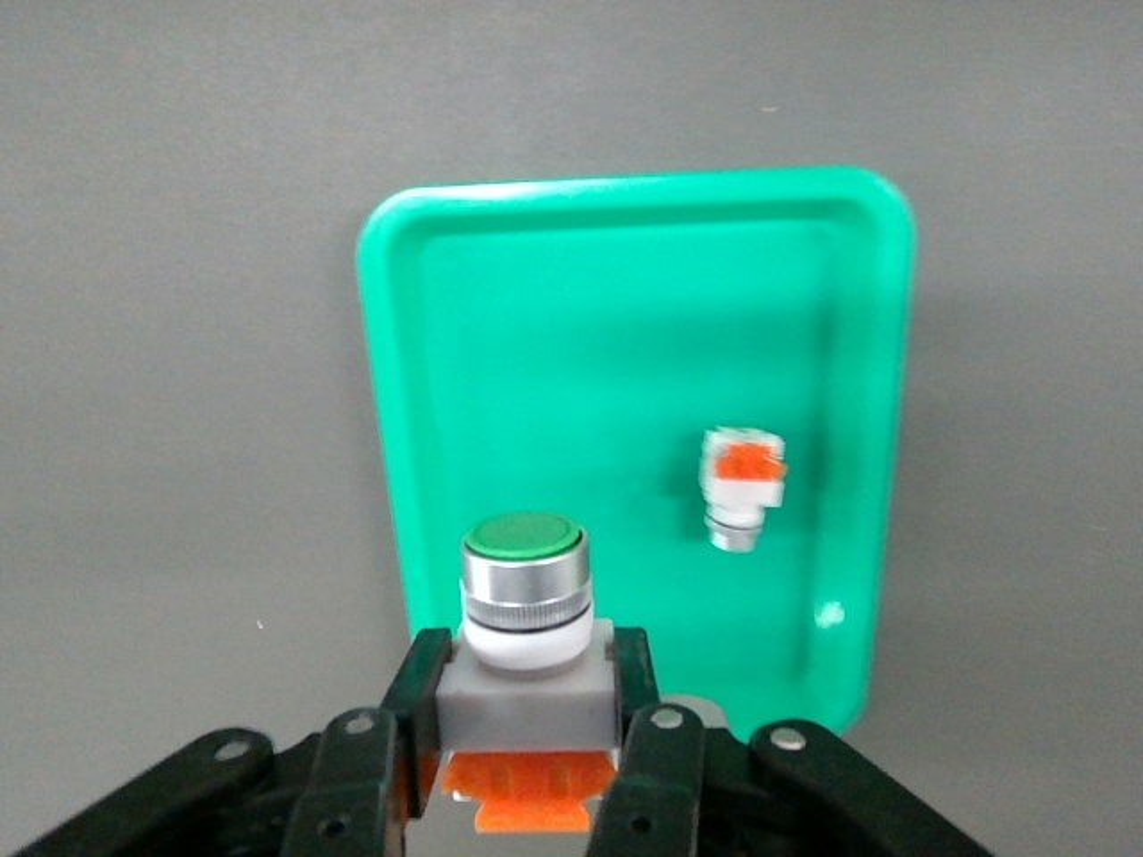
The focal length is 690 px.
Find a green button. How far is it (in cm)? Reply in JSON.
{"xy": [522, 536], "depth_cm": 15.2}
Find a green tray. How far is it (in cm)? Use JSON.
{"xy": [561, 329], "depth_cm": 36.8}
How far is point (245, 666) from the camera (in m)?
0.443
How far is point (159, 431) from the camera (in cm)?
39.0
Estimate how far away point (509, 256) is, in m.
0.356
